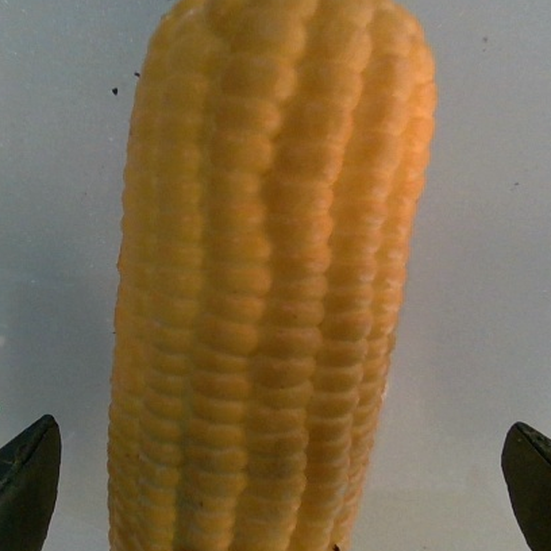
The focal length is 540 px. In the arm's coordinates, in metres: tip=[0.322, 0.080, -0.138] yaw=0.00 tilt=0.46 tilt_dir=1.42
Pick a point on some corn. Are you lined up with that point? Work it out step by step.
Corn: at (264, 297)
Going straight down, the gripper lands at: (278, 439)
Offset right in the picture ≈ -0.006 m
Offset up in the picture ≈ 0.027 m
Picture right, in the arm's axes = (cos(yaw), sin(yaw)) = (cos(0.00), sin(0.00)) = (1.000, 0.000)
Picture up, in the arm's axes = (-sin(yaw), cos(yaw)) = (0.000, 1.000)
Move = offset right * picture right + offset up * picture up = -0.006 * (1.000, 0.000) + 0.027 * (0.000, 1.000) = (-0.006, 0.027) m
Goal = tip + move = (0.322, 0.080) + (-0.006, 0.027) = (0.316, 0.107) m
Distance to move = sqrt((-0.006)^2 + 0.027^2) = 0.028 m
Lined up (within 0.02 m)? 0.028 >= 0.02, so no
